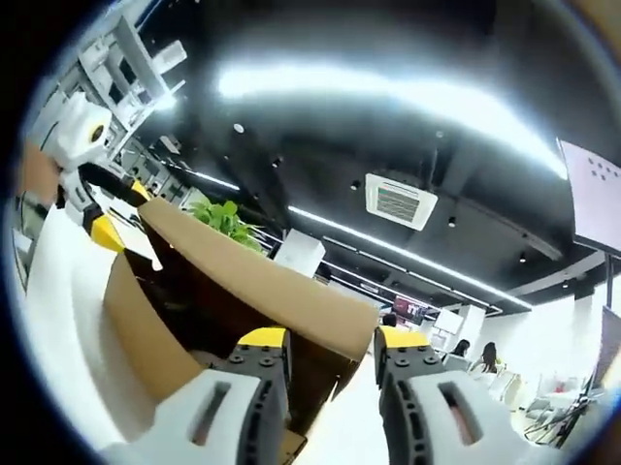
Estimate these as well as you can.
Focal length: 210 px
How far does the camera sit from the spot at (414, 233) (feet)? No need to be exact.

I'd estimate 11 ft.

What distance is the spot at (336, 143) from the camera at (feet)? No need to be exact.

Roughly 8 ft from the viewpoint.

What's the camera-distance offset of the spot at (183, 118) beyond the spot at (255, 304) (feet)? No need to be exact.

Approximately 9 ft.

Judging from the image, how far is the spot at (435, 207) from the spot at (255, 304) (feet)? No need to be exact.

Best guess: 10 ft.

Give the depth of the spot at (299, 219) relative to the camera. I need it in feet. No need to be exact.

That's 17 ft.

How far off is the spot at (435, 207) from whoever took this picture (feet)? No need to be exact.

It's about 9 ft away.

